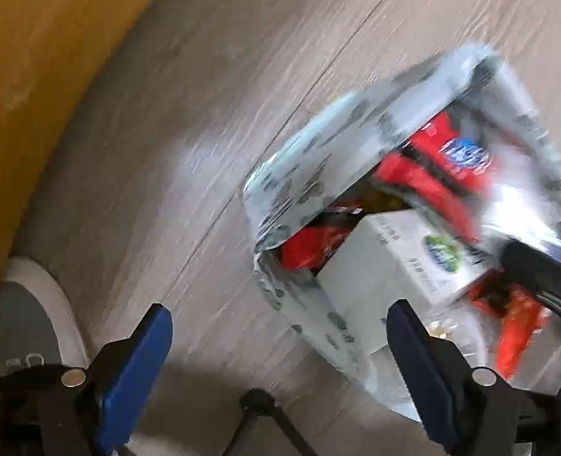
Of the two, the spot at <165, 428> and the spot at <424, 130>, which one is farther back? spot at <165, 428>
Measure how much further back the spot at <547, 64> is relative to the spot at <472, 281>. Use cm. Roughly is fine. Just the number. 14
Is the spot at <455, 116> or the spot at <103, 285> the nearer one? spot at <455, 116>
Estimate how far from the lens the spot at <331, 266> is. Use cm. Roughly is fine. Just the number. 25
